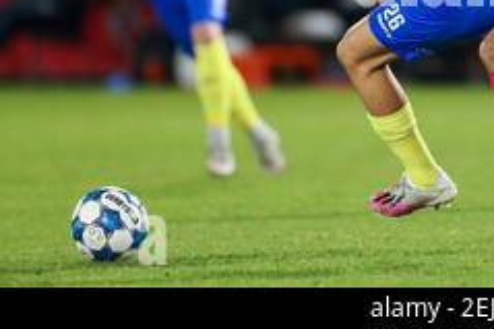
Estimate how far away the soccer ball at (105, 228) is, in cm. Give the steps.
Edges: (69, 224), (150, 224)
True size ≈ 28.4 cm
Apparent size = 150 − 69 = 81 px
Focal length ≈ 4660 px
Distance = focal length × true size ÷ apparent size = 4660 × 28.4 ÷ 81 = 1633.9 cm
